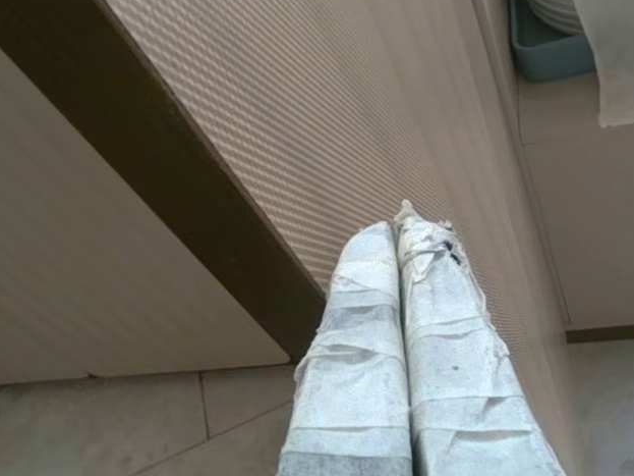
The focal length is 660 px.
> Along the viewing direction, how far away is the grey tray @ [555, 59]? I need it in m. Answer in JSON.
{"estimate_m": 0.620}
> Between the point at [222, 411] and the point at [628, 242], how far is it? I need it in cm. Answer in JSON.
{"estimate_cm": 70.9}
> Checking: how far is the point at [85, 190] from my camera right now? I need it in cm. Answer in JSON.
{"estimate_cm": 77.1}
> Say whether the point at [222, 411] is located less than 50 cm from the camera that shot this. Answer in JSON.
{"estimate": false}
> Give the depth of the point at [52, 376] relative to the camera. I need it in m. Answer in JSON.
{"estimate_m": 1.265}
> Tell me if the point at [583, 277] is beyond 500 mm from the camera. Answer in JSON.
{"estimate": true}
